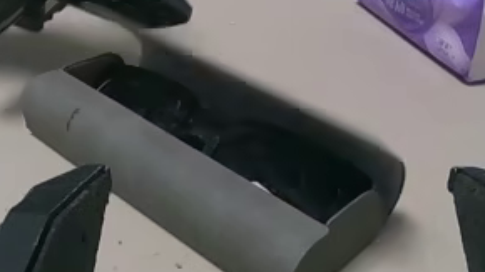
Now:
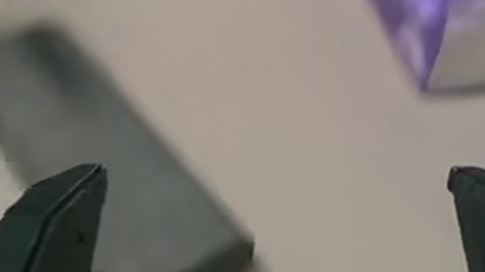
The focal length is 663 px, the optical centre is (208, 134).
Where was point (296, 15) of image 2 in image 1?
[320, 43]
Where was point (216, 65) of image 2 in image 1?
[262, 86]
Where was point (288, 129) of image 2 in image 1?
[351, 127]
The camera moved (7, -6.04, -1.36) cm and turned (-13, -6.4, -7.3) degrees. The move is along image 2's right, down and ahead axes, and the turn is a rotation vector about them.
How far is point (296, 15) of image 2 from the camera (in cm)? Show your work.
Same point in image 1: (320, 43)
Lens distortion: small
Corrected for the turn = (320, 43) rotated by (13, 6.4, 7.3) degrees = (429, -101)
Parallax in x = 429 - 296 = 133 px
Pixels from centre = 429 - 208 = 221 px
Depth = (focal length * move right - pixels from centre * move ahead) / parallax = (663 * 7 - 221 * (-1.36)) / 133 = (4641 - (-300.56)) / 133 = 4941.56 / 133 = 37.2 cm
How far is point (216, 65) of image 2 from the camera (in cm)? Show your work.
Same point in image 1: (262, 86)
Lens distortion: small
Corrected for the turn = (262, 86) rotated by (13, 6.4, 7.3) degrees = (358, -60)
Parallax in x = 358 - 216 = 142 px
Pixels from centre = 358 - 208 = 150 px
Depth = (focal length * move right - pixels from centre * move ahead) / parallax = (663 * 7 - 150 * (-1.36)) / 142 = (4641 - (-204)) / 142 = 4845 / 142 = 34.1 cm
